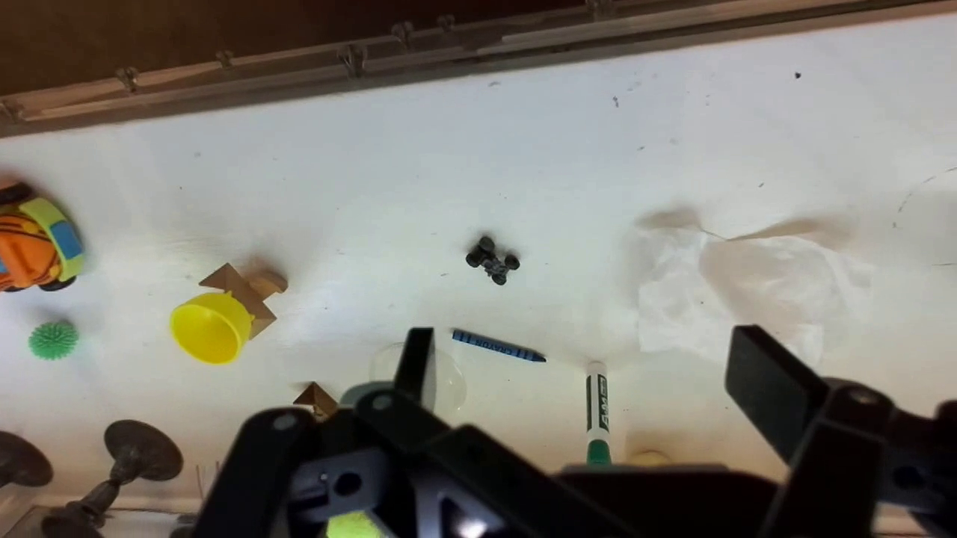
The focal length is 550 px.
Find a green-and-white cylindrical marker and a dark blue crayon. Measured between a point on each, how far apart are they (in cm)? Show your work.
Green-and-white cylindrical marker: at (596, 389), depth ≈ 44.9 cm
Dark blue crayon: at (506, 348), depth ≈ 48.6 cm
Difference across the image ≈ 7.7 cm
Depth difference = 48.6 - 44.9 = 3.7 cm
Distance = √(difference across the image² + depth difference²) = √(7.7² + 3.7²) = 8.5 cm
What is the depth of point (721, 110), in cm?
36.7
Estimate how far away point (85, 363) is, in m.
0.591
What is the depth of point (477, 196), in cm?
42.4
